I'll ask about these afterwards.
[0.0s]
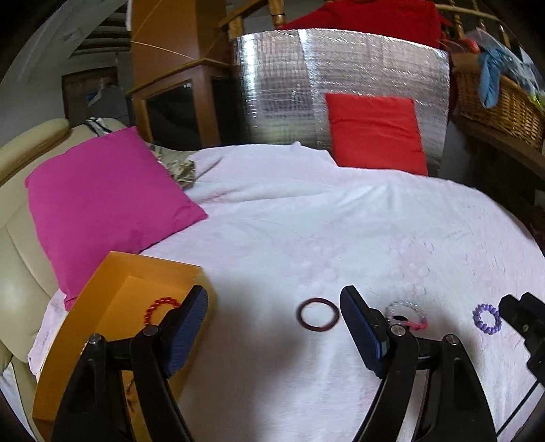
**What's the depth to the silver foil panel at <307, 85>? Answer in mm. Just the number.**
743

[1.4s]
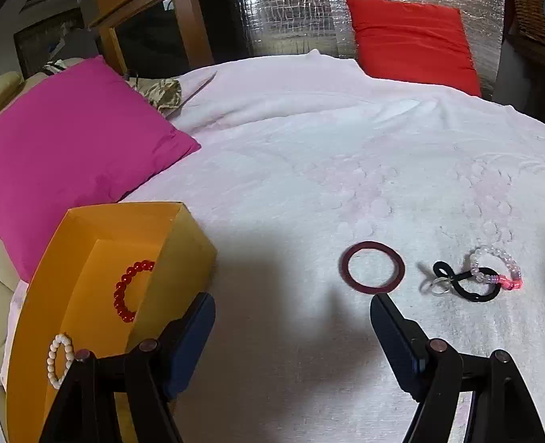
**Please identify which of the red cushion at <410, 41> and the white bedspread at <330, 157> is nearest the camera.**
white bedspread

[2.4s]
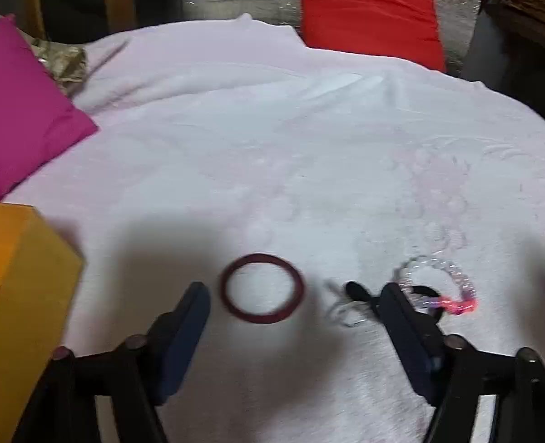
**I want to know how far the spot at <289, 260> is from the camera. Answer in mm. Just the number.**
182

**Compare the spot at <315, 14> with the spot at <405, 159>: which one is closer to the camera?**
spot at <405, 159>

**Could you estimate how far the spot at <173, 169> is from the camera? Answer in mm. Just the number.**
244

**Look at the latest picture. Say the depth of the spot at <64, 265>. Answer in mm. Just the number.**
147

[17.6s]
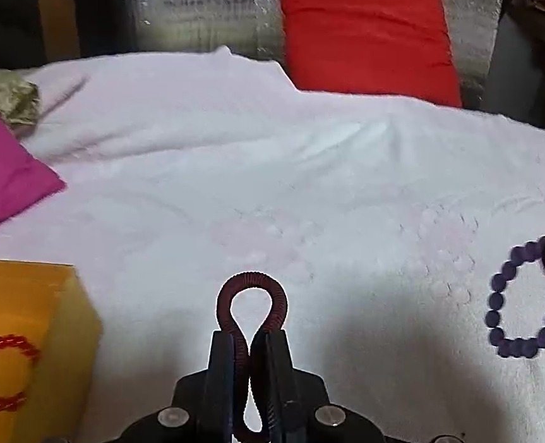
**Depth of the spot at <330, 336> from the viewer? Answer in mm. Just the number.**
264

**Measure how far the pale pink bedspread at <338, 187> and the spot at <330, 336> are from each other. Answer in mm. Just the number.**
192

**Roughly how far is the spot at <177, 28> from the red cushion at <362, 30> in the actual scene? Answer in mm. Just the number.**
471

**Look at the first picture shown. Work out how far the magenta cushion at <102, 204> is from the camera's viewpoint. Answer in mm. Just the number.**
315

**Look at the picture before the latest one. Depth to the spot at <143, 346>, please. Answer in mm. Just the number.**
73

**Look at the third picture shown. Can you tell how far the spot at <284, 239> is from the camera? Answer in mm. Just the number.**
193

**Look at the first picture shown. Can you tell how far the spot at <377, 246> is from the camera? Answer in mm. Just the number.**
314

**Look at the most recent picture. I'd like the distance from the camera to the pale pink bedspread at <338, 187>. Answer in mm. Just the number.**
413

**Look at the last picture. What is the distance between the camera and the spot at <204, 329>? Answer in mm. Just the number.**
262

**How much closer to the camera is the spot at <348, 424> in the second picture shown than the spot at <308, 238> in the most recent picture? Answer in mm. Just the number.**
239

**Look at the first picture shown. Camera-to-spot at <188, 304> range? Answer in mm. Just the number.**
92

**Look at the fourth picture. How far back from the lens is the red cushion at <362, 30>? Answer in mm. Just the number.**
757

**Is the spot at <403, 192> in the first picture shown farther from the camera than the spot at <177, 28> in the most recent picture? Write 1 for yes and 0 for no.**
0

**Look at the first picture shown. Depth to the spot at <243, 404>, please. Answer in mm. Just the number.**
154

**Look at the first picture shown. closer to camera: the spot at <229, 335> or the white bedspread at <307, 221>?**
spot at <229, 335>

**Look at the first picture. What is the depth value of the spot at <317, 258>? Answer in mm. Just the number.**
315

